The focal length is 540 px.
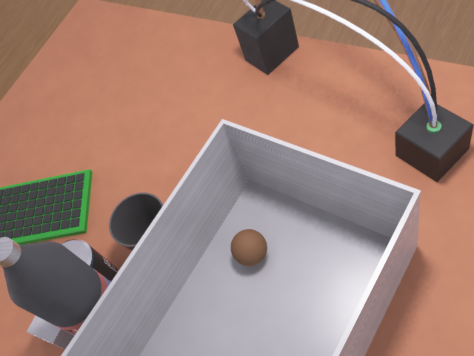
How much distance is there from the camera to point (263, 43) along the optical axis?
98.3 centimetres

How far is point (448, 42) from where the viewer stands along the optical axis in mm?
1782

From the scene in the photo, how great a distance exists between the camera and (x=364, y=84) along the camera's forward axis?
97.8cm

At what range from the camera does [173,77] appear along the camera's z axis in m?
1.110

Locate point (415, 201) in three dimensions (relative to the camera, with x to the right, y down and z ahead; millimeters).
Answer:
(216, 28, 659)

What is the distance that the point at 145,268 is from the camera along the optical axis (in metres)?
0.757

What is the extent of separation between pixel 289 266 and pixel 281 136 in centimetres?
24.8

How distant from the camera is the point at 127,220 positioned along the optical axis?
2.862 ft

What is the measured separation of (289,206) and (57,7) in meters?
1.952

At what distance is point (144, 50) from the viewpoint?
3.849ft

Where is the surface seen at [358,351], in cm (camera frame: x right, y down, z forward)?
(15.3, 21.9, 68.7)

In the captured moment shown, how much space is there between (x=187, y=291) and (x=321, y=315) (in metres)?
0.214

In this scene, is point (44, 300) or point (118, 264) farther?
point (118, 264)

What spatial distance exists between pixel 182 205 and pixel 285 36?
16.50 inches

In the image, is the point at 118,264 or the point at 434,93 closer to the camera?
the point at 434,93

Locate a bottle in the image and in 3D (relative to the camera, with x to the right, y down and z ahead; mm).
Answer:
(51, 282), at (-218, 123, 639)

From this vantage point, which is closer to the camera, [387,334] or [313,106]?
[387,334]

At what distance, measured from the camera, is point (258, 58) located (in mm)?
1021
